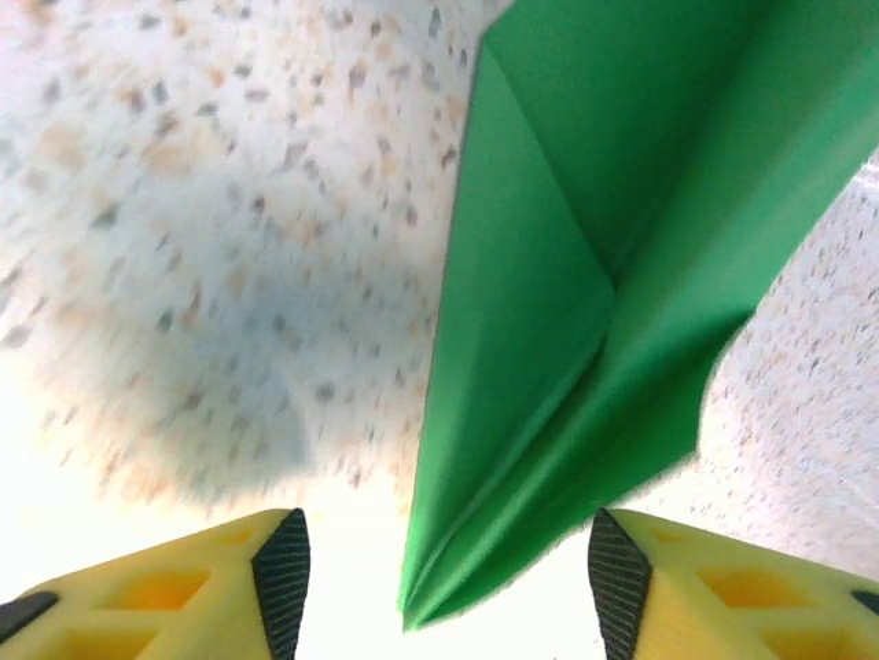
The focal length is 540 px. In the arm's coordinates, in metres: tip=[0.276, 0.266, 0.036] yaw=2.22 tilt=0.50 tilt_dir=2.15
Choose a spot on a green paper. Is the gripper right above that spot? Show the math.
Green paper: at (657, 147)
Where the gripper would land: (384, 444)
Offset right in the image ≈ 0.065 m
Offset up in the image ≈ 0.055 m
Image right, in the arm's axes = (cos(yaw), sin(yaw)) = (cos(2.22), sin(2.22)) = (-0.605, 0.797)
Image up, in the arm's axes = (-sin(yaw), cos(yaw)) = (-0.797, -0.605)
Move = offset right * image right + offset up * image up = 0.065 * (-0.605, 0.797) + 0.055 * (-0.797, -0.605) = (-0.083, 0.019) m
Target = tip + move = (0.276, 0.266) + (-0.083, 0.019) = (0.193, 0.285) m
Distance to move = sqrt((-0.083)^2 + 0.019^2) = 0.085 m
Lined up (within 0.02 m)? 0.085 >= 0.02, so no
